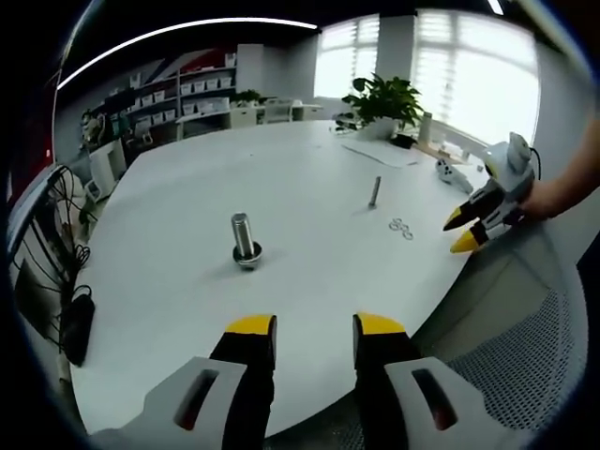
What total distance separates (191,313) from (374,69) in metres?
3.443

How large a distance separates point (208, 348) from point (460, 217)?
397mm

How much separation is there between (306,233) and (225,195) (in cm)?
19.5

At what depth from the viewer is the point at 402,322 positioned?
0.183 metres

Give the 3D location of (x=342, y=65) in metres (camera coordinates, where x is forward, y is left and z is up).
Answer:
(2.703, -0.571, 2.989)

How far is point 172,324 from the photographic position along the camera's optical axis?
0.514 ft

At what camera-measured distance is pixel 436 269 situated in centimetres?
24.5

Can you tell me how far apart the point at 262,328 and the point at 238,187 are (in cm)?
36.5

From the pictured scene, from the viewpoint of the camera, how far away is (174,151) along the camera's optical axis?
2.146 ft

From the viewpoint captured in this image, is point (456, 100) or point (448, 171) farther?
point (456, 100)

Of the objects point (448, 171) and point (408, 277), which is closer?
point (408, 277)

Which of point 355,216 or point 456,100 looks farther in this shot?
point 456,100

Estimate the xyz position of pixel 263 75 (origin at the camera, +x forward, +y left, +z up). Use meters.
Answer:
(3.604, 1.135, 3.636)

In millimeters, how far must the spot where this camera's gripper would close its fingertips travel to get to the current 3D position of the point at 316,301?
86

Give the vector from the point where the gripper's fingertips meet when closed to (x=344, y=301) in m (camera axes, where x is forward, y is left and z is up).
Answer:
(0.082, -0.039, -0.030)

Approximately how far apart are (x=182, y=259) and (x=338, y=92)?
3893 millimetres

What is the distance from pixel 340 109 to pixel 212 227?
3.741 meters

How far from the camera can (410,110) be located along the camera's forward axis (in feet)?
2.715

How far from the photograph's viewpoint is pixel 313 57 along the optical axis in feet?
9.951

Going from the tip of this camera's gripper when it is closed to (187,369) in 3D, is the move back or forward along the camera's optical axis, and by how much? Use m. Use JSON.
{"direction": "back", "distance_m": 0.077}

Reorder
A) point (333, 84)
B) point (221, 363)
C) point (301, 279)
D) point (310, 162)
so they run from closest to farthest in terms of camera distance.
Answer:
1. point (221, 363)
2. point (301, 279)
3. point (310, 162)
4. point (333, 84)

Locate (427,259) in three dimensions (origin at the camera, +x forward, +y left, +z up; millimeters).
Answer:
(261, -176, -47)

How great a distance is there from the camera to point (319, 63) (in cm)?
302.8

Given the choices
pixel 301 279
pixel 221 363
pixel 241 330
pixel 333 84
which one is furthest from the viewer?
pixel 333 84

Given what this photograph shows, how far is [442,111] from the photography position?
1.764 meters

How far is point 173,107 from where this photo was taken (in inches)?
123.40

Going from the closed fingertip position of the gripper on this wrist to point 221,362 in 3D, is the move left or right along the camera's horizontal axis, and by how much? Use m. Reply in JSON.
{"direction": "left", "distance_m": 0.031}
